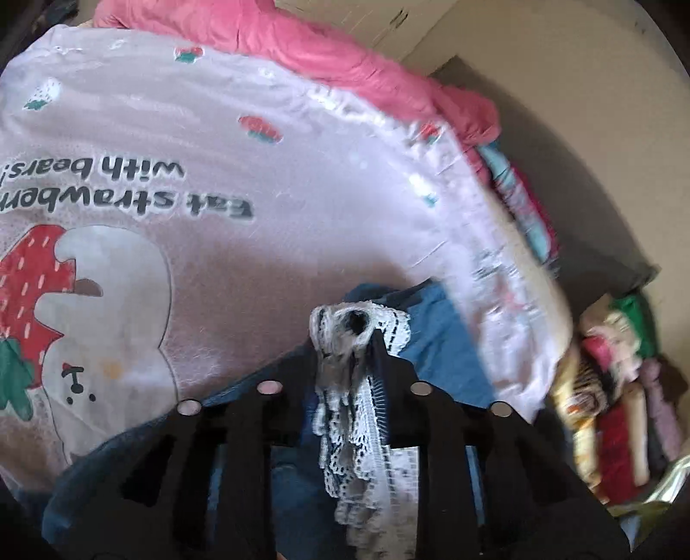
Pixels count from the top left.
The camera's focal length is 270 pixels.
the pink blanket located at 345,56 depth from viewpoint (inches) = 22
lens-to-point at 264,245 distance (inches) = 7
the pale bedspread located at 259,129 observed depth (inches) = 10
range delta the point at 483,150 minus the denim located at 444,345 (inches) = 32
the point at 183,389 depth from viewpoint (inches) = 4
